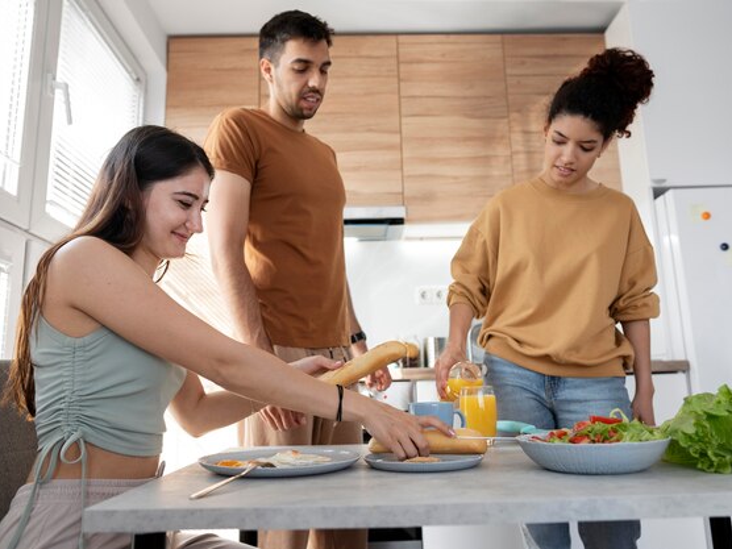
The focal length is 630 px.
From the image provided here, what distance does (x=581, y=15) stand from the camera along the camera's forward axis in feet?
10.6

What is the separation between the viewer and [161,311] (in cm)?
88

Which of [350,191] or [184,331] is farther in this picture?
[350,191]

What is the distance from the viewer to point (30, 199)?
196 cm

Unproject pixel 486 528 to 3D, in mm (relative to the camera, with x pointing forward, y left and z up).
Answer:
(2054, -393, -828)

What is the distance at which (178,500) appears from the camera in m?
0.63

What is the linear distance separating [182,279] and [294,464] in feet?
7.33

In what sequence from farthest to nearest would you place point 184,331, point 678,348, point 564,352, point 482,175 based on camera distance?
point 482,175 > point 678,348 > point 564,352 > point 184,331

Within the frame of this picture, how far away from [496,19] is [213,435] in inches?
97.1

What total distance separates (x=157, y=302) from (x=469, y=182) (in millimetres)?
2452

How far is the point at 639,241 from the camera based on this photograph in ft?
4.93

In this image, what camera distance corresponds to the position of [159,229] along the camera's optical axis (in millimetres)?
1079

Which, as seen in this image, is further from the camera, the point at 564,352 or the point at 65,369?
the point at 564,352

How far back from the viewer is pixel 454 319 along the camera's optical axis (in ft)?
4.85

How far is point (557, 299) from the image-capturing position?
142cm

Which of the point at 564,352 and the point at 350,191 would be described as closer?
the point at 564,352

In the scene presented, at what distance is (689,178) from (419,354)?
1497 mm

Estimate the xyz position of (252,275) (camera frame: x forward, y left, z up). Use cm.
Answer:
(149, 27, 0)

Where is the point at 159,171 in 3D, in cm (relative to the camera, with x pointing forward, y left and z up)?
(107, 35, 17)

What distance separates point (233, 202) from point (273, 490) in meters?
0.84

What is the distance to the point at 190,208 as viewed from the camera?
3.62ft

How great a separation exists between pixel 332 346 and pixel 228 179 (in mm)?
455

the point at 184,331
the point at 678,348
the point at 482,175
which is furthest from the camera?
the point at 482,175
